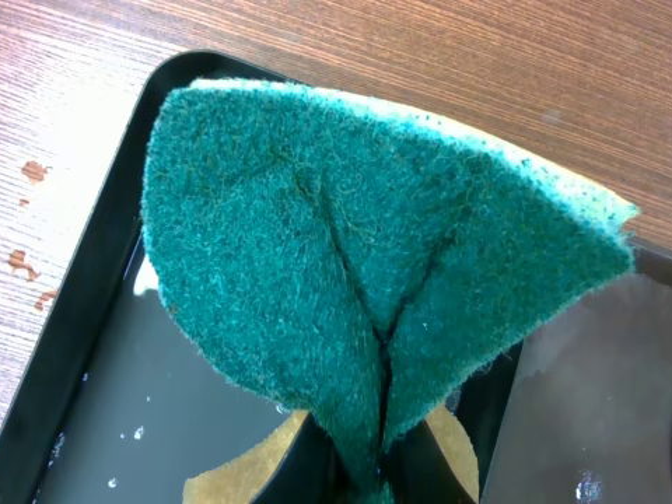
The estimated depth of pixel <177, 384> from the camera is 21.5 centimetres.
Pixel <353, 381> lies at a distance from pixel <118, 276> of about 17.2 centimetres.
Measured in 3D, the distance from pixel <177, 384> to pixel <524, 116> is 22.8 centimetres.
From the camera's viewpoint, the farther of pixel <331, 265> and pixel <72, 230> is pixel <72, 230>.
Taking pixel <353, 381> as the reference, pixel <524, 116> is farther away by 17.1 centimetres.
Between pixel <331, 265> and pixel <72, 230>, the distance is 19.2 centimetres.
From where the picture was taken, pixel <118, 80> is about 23.5 centimetres away.
